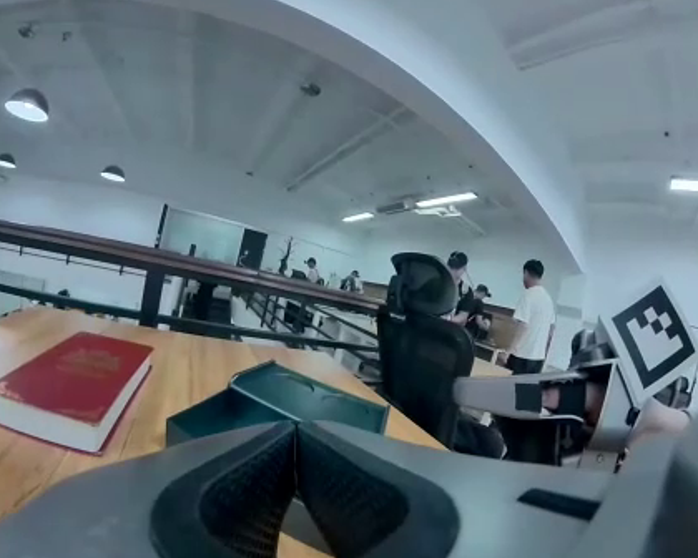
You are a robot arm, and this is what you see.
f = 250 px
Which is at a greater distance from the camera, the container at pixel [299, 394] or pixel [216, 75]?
pixel [216, 75]
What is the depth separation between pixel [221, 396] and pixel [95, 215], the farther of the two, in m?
3.07 metres
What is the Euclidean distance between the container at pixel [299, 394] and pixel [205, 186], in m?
5.65 metres
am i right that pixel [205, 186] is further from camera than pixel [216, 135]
yep
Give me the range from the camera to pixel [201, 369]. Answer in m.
0.47 metres
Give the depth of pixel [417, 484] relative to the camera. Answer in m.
0.06 metres
